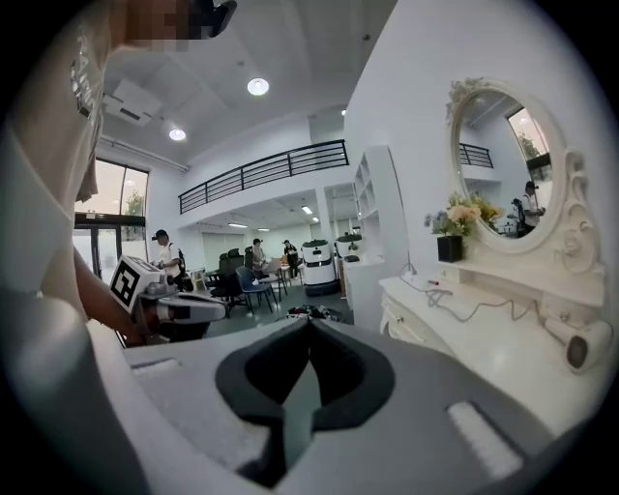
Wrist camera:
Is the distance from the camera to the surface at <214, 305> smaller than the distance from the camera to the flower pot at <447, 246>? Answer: yes
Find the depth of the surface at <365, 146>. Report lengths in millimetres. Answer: It's roughly 2122 mm from the lens.
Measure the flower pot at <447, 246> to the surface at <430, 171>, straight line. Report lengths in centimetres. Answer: Estimated: 56.0 cm.
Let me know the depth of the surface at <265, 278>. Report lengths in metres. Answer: Roughly 2.930 m.
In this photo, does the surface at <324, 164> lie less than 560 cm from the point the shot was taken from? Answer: yes
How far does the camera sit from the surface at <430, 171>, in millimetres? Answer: About 770 mm.
